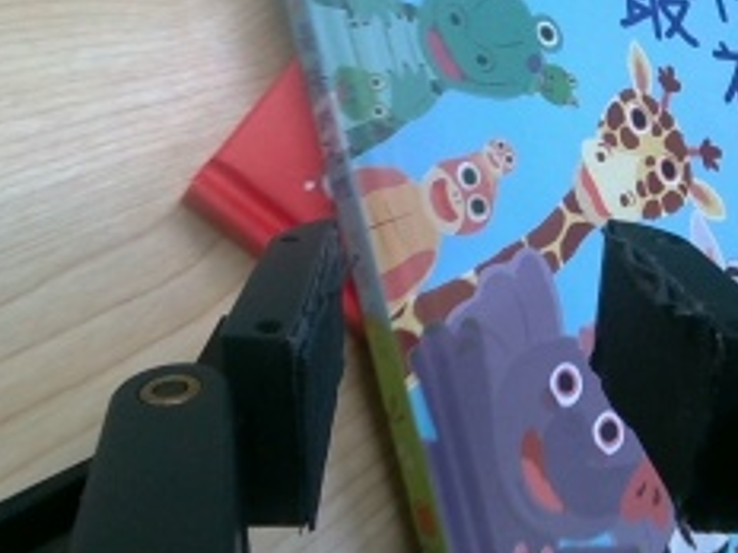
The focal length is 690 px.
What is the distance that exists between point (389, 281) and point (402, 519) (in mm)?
54

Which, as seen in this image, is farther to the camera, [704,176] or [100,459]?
[704,176]

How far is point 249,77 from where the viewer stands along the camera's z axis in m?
0.145

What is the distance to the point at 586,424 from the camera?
145 mm

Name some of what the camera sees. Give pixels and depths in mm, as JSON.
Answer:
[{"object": "cover", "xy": [558, 348], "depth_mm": 144}, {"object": "red book", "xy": [262, 173], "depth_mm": 132}]

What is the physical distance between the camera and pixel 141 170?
0.133 metres

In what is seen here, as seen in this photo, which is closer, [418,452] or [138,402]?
[138,402]

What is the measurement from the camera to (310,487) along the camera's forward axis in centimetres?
8.2

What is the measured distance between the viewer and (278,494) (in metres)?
0.081

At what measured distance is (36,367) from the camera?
121 mm

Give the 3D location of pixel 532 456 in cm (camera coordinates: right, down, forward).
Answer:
(3.3, 3.6, 13.8)

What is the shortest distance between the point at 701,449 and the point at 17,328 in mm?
107

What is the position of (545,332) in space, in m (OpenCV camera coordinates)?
(0.037, 0.012, 0.143)

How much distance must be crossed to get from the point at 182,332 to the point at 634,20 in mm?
132

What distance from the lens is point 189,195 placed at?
13.1 centimetres

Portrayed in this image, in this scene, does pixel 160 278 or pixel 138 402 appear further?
pixel 160 278

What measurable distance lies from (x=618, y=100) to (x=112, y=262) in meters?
0.119

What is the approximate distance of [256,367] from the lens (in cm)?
7.6
